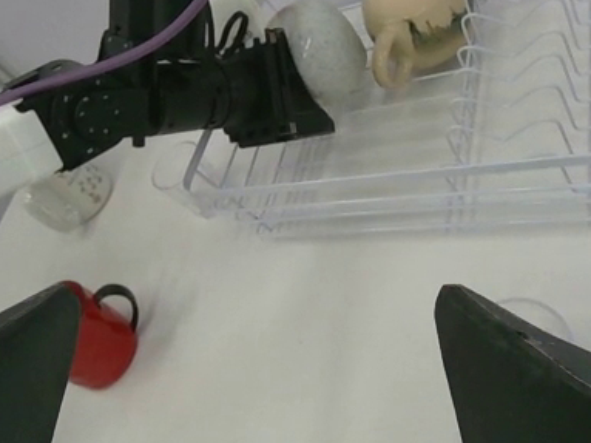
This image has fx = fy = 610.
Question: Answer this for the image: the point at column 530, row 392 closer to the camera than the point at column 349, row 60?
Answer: yep

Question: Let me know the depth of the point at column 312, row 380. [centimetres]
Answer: Roughly 50.0 cm from the viewpoint.

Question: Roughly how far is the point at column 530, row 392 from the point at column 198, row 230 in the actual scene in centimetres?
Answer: Around 59.3 cm.

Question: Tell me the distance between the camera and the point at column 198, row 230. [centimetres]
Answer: Close to 67.4 cm.

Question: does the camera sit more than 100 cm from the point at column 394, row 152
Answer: nope

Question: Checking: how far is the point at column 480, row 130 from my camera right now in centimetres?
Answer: Roughly 55.7 cm from the viewpoint.

